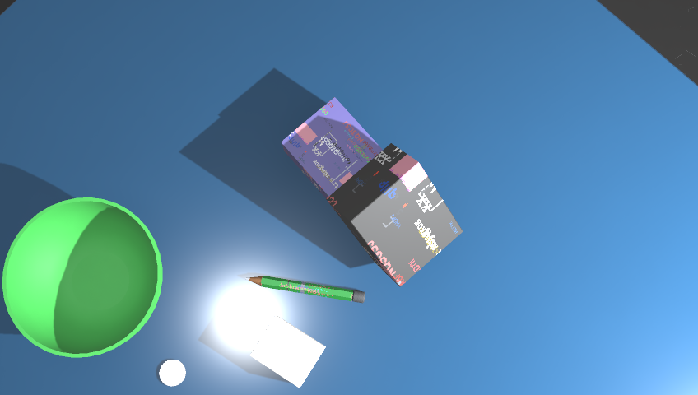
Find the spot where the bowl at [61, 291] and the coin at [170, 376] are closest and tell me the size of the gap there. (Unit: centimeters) 4.1 centimeters
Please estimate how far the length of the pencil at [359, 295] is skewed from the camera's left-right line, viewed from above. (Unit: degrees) 9°
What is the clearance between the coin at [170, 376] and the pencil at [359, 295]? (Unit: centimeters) 8.9 centimeters
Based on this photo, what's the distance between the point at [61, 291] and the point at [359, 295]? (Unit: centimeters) 25.8 centimeters
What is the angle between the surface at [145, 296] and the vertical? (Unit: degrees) 43°
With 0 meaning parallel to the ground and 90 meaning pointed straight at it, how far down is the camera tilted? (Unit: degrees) 80°
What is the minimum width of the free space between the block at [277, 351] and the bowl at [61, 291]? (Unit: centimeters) 8.6 centimeters
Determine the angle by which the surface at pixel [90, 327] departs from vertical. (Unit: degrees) 50°
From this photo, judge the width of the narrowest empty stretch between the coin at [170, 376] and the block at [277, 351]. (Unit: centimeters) 6.0 centimeters
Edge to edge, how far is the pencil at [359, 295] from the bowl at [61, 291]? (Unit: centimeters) 7.2 centimeters
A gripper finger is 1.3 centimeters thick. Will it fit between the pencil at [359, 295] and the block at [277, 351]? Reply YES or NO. YES
